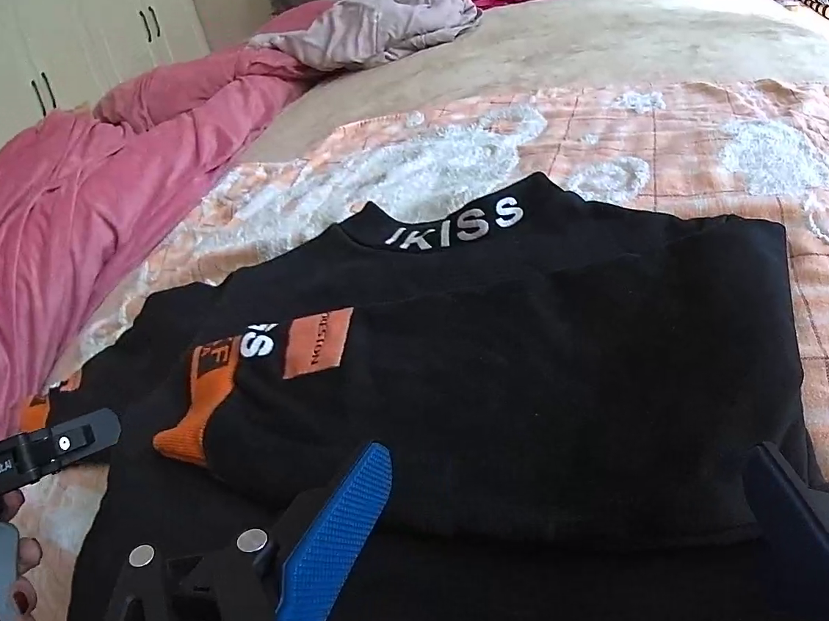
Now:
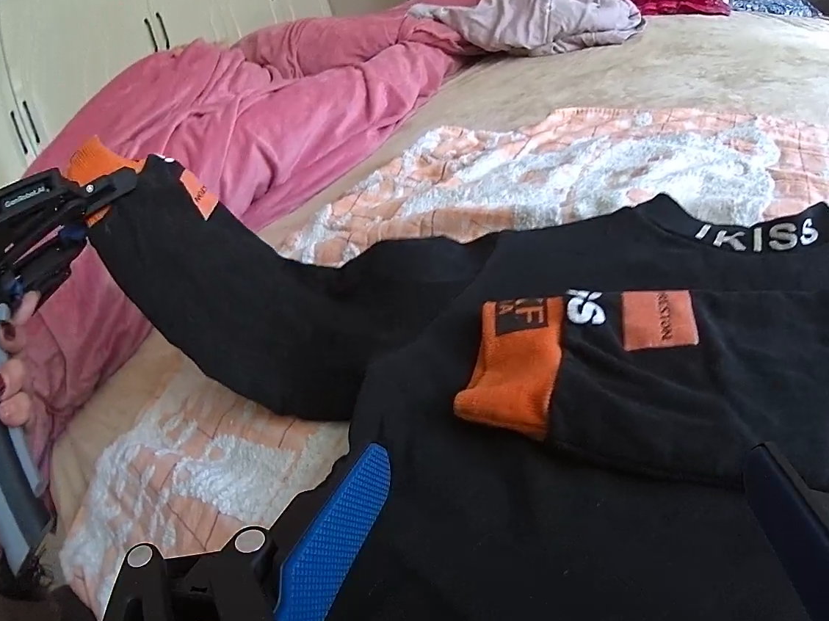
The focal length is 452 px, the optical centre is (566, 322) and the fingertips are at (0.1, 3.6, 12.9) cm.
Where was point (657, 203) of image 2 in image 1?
[362, 214]
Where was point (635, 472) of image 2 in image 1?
[261, 502]
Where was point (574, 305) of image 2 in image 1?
[246, 340]
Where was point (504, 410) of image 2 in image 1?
[179, 447]
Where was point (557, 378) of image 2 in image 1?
[212, 415]
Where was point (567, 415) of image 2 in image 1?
[215, 449]
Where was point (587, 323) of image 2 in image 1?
[254, 356]
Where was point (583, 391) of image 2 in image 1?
[229, 425]
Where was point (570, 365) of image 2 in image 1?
[232, 400]
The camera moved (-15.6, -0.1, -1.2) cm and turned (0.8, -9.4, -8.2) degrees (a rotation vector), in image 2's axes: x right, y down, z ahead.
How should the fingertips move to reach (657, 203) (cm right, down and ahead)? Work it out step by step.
In image 1: (362, 214)
Lens distortion: too large to triangulate
Estimated depth ≈ 33.3 cm
Right of the camera ≈ 7.0 cm
Down from the camera ≈ -9.1 cm
Offset = (right, down, depth) − fingertips = (7.0, -9.1, 33.3) − (0.1, 3.6, 12.9) = (6.9, -12.7, 20.4) cm
Would the fingertips close on that exact spot? no
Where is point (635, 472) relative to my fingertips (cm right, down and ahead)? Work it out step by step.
In image 1: (261, 502)
Lens distortion: too large to triangulate
Estimated depth ≈ 19.5 cm
Right of the camera ≈ 3.1 cm
Down from the camera ≈ 6.8 cm
Offset = (right, down, depth) − fingertips = (3.1, 6.8, 19.5) − (0.1, 3.6, 12.9) = (3.0, 3.2, 6.6) cm
Would the fingertips close on that exact spot? no
